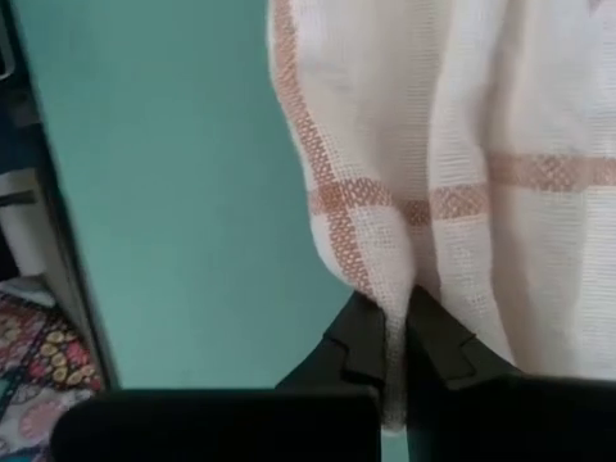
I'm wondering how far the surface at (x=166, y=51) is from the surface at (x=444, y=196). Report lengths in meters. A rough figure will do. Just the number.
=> 0.14
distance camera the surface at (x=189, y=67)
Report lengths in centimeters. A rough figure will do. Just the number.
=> 18
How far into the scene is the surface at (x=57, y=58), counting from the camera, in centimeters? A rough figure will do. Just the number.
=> 22
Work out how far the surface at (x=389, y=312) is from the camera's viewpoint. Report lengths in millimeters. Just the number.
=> 89
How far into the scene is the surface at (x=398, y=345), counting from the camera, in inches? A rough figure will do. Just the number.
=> 3
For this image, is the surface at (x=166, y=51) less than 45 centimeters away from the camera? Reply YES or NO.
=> YES
